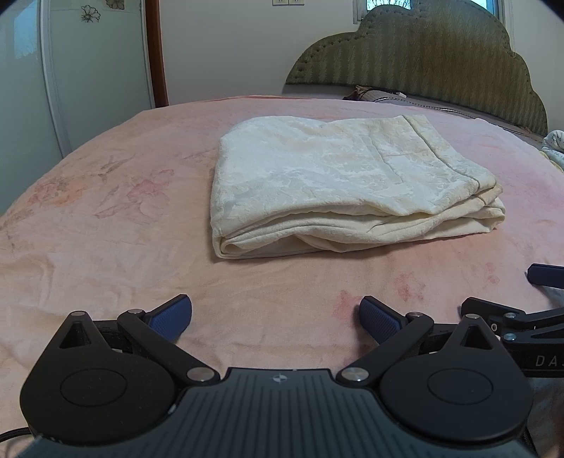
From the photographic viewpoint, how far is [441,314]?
0.140 m

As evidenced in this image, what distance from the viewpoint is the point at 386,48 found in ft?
3.502

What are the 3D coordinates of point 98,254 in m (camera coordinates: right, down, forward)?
(-0.152, 0.014, 0.178)

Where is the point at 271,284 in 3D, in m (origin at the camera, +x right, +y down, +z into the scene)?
(-0.007, 0.030, 0.162)

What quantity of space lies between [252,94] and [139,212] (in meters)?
1.347

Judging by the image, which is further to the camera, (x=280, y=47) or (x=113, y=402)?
(x=280, y=47)

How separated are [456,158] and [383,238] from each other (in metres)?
0.166

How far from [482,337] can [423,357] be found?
0.030 metres

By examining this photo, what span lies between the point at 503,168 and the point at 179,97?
158.2 centimetres

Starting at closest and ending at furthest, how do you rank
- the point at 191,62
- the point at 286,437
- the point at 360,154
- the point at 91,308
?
the point at 286,437 → the point at 91,308 → the point at 360,154 → the point at 191,62

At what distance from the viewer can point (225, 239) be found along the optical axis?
163mm

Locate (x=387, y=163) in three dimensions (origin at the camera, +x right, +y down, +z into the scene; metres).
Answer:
(0.108, -0.077, 0.252)

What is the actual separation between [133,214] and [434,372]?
0.254 m

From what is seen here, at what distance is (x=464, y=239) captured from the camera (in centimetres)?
19.8

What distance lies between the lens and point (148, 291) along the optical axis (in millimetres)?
153

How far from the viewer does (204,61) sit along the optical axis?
1.194 metres

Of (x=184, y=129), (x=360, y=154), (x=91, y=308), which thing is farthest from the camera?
(x=184, y=129)

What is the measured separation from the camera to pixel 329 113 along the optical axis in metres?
0.518

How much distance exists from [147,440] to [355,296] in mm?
139

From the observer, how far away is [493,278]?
15.9 centimetres

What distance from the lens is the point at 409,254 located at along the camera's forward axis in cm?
18.3

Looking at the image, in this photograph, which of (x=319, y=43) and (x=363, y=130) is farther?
(x=319, y=43)
